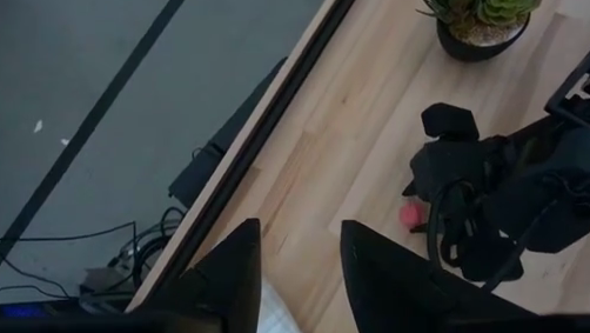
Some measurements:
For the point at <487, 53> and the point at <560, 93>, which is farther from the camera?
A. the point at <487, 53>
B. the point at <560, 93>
A
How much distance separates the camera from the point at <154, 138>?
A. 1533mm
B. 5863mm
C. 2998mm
A
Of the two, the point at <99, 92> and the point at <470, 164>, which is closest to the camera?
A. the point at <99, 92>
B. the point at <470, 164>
B
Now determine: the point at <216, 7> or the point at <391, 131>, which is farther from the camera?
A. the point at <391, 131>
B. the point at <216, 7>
B
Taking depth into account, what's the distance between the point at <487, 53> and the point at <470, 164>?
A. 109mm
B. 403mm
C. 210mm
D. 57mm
C
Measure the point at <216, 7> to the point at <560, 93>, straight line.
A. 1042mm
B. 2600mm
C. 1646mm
C
